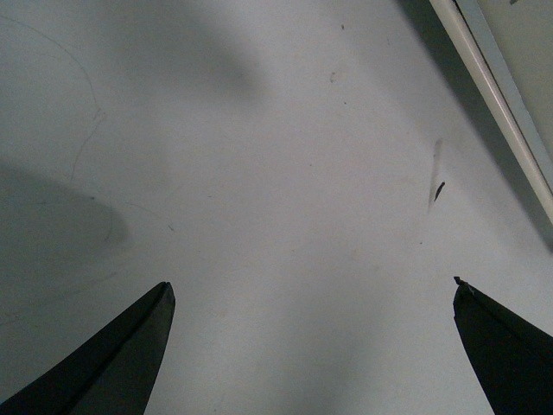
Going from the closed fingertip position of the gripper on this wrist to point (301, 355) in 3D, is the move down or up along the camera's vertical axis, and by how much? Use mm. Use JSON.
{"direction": "down", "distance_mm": 43}

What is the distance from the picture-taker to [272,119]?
0.13 m

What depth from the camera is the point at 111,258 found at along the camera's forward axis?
0.355 ft

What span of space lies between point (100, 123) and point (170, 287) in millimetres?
53

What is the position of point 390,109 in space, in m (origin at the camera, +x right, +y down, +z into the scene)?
(0.056, -0.050, 0.168)

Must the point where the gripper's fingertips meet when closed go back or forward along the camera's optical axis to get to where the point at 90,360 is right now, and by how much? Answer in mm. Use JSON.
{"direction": "back", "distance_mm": 33}

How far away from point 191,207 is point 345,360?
111mm

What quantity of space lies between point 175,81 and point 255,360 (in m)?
0.11

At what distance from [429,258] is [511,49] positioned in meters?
0.11

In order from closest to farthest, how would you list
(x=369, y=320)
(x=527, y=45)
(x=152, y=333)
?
(x=152, y=333), (x=527, y=45), (x=369, y=320)

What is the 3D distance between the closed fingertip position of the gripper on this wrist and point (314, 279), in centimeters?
5.4

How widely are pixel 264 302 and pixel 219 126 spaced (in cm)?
7.1

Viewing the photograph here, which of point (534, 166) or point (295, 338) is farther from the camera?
point (534, 166)

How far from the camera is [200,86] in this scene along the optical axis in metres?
0.12

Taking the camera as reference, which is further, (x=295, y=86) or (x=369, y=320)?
(x=369, y=320)

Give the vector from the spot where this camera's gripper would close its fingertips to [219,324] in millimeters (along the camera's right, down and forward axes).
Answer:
(-31, 21, 29)

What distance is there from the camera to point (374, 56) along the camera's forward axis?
0.16m

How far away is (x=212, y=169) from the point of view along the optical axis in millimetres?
123

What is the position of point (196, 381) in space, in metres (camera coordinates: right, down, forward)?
(-0.030, 0.063, 0.128)

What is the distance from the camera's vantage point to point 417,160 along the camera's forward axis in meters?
0.18

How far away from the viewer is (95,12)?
0.10m

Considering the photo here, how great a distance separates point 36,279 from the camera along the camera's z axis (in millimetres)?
98

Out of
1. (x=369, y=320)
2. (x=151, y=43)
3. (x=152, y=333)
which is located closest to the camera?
(x=152, y=333)

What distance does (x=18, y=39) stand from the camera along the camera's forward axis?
90 mm

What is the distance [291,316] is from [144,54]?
0.11 m

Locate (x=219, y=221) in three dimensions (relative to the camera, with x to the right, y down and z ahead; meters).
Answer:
(-0.021, 0.003, 0.126)

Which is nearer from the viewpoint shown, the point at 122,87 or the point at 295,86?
the point at 122,87
